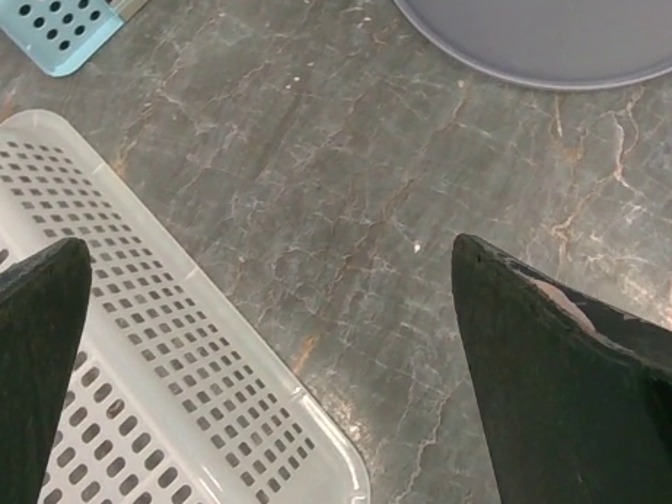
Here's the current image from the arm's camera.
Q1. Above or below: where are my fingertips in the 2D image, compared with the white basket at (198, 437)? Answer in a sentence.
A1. In the 2D image, the fingertips are above the white basket at (198, 437).

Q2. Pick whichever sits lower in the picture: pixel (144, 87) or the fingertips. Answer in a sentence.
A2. In the picture, the fingertips appear lower than pixel (144, 87).

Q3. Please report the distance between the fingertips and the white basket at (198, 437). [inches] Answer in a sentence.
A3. From the fingertips, the distance to the white basket comes to 6.6 inches.

